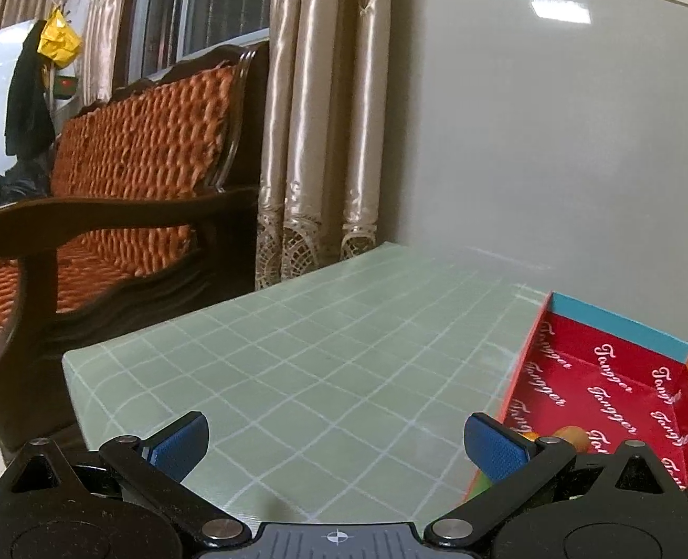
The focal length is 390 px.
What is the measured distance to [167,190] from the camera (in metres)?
0.807

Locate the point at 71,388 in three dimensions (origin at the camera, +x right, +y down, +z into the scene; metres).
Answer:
(-0.220, 0.082, 0.252)

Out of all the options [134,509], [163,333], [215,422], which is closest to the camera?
[134,509]

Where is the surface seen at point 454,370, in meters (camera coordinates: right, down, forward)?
(0.090, 0.073, 0.304)

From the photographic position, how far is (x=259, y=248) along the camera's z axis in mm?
691

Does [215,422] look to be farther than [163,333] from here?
No

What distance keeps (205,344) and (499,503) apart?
11.10 inches

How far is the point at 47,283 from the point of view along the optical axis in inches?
18.10

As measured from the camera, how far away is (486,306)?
1.446 ft

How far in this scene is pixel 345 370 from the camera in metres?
0.292

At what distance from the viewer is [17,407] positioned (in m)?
0.424

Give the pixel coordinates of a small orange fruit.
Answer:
(572, 435)

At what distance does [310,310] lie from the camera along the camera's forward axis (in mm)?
386

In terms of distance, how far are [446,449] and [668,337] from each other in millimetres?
256

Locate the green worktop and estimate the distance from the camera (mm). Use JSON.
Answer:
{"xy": [316, 357], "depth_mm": 306}

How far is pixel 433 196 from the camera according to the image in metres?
0.673

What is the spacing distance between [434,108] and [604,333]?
1.576 ft

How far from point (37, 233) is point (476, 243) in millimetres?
678

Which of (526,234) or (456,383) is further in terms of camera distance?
(526,234)
